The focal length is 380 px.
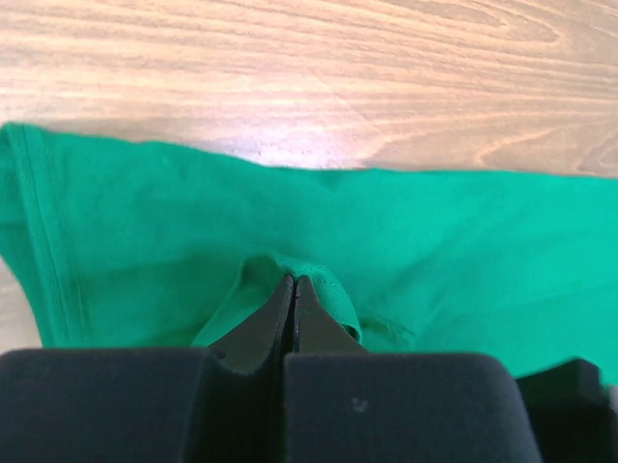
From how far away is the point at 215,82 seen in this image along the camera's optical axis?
182mm

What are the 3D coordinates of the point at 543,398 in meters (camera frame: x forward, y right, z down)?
(0.170, 0.106, 0.074)

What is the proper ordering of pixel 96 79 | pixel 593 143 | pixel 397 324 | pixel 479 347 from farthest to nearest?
1. pixel 593 143
2. pixel 479 347
3. pixel 397 324
4. pixel 96 79

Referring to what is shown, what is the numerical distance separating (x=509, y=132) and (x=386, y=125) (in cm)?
12.0

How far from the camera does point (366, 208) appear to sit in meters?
0.233

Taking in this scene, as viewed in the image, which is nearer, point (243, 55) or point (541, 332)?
point (243, 55)

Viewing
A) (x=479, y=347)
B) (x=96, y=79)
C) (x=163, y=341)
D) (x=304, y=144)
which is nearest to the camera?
(x=96, y=79)

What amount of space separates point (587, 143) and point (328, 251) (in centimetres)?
28.6

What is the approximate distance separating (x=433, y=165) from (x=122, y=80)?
19.1 cm

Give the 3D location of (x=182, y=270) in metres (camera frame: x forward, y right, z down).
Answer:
(0.185, -0.063, 0.017)

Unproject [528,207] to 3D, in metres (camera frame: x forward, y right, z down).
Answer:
(0.312, 0.181, -0.024)

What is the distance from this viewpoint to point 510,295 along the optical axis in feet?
1.058

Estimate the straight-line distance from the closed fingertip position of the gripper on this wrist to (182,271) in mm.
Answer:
67

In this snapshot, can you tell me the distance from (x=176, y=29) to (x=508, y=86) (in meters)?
0.238

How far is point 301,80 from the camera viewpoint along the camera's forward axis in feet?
0.667

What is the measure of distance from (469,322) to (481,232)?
0.072m

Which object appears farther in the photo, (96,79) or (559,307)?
(559,307)

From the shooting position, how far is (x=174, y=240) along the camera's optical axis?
0.594 ft

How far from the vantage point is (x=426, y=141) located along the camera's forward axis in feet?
0.824

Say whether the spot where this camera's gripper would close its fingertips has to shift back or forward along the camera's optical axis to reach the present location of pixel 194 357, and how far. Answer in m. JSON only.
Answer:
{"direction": "back", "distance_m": 0.115}

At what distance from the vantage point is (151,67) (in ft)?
0.552

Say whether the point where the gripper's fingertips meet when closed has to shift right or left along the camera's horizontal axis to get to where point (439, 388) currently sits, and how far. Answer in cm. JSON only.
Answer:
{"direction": "right", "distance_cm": 1.7}

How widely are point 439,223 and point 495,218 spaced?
0.201 ft

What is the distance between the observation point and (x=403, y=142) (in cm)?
24.2

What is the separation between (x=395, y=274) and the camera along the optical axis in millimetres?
254

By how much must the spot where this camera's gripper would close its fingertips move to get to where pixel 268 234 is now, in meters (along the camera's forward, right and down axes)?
(0.056, -0.017, -0.019)

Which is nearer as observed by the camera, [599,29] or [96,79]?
[96,79]
